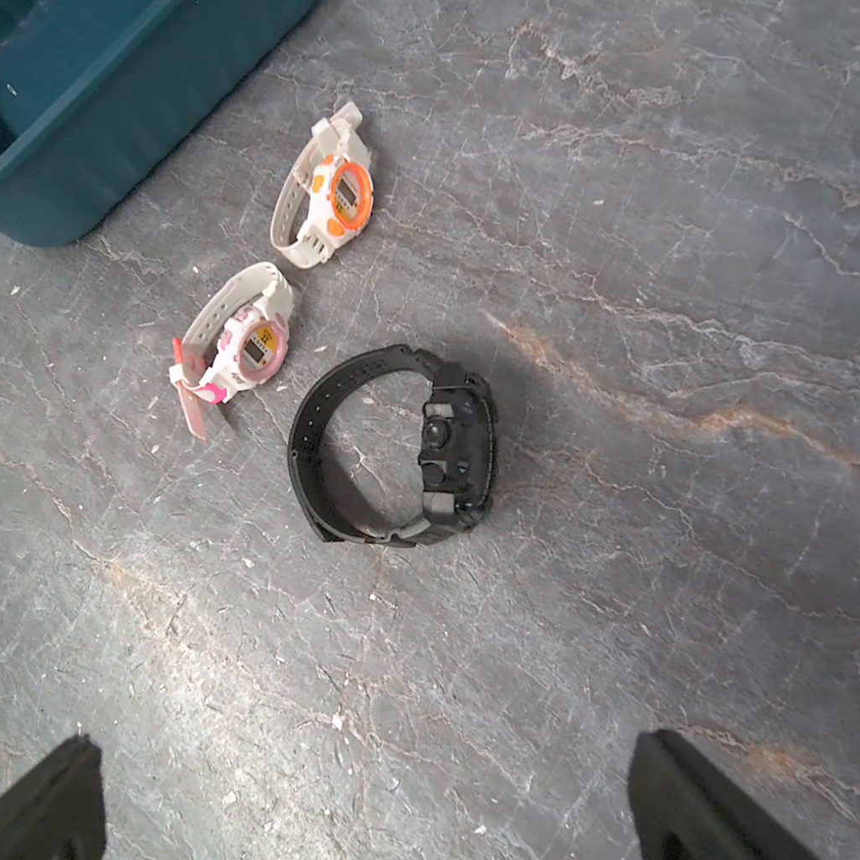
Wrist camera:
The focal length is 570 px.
Is the pink-and-white watch seen at column 232, row 348 on the gripper's line, within 4.7cm? Yes or no? -> No.
The rubber strap seen at column 396, row 358: how do the jaws need to move on all three axes to get there? Reply in plain English. -> 1.1cm right, 2.0cm up and 15.6cm forward, gripper frame.
In the end effector frame, what up/down move lines me up with the orange-and-white watch seen at column 328, row 179? Reply in plain English. -> 7.8cm up in the tool frame.
Need the vertical delta between the gripper's pointing axis and the black watch seen at column 457, row 415 in end-effector coordinates. Reply in plain English. -> A correction of 1.4cm up.
Going 9cm along the direction the fingers point: short of the pink-and-white watch seen at column 232, row 348 still? Yes or no? -> Yes.
